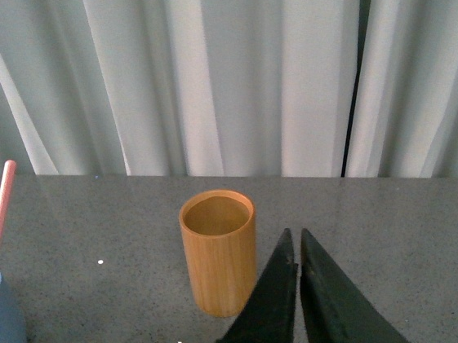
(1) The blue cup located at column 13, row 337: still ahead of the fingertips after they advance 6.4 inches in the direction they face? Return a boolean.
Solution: false
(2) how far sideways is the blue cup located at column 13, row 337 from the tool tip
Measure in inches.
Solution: 10.2 inches left
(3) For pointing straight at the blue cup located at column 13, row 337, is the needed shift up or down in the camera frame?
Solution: down
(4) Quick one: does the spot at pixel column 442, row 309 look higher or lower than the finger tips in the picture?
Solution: lower
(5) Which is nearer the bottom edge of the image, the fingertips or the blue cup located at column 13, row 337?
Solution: the blue cup located at column 13, row 337
